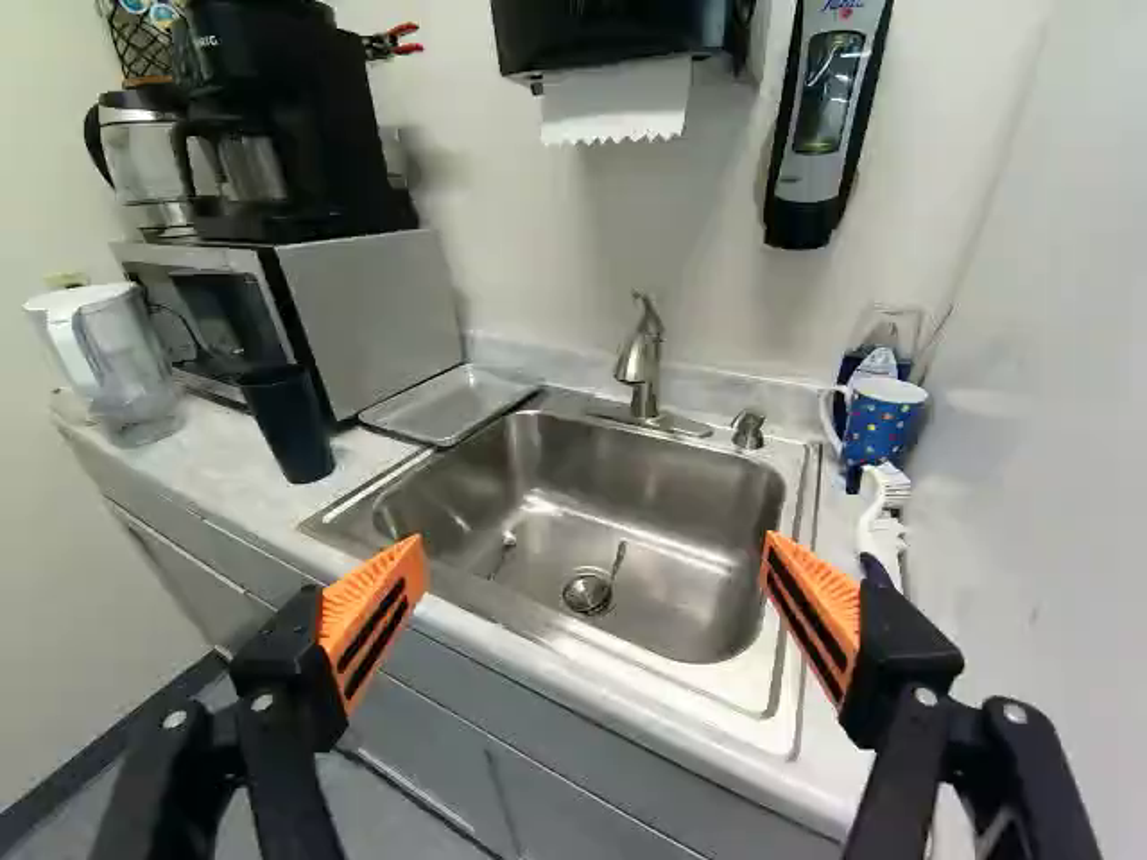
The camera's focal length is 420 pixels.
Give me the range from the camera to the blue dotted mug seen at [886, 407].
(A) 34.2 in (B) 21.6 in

(B)

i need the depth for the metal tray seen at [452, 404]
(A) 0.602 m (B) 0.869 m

(B)

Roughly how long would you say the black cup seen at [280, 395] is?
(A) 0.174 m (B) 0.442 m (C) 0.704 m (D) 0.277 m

(A)

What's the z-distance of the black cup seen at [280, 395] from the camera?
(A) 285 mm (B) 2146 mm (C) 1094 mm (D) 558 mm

(D)

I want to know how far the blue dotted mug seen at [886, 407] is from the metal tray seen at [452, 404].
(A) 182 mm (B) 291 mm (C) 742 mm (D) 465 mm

(C)

